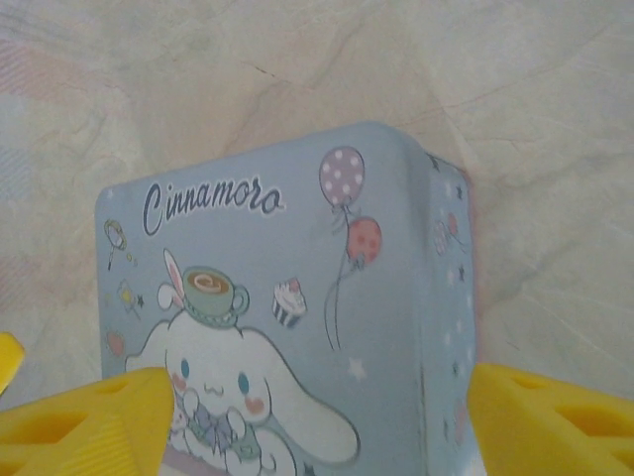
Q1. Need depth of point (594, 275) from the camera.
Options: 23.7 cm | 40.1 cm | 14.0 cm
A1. 14.0 cm

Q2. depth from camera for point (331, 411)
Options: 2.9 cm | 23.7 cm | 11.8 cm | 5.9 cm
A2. 11.8 cm

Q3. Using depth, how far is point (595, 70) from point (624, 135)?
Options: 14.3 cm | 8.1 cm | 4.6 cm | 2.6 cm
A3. 2.6 cm

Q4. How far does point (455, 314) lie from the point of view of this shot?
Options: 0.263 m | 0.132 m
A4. 0.132 m

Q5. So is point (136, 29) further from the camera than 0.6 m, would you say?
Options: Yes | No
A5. No

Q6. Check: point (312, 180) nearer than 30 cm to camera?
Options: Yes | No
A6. Yes

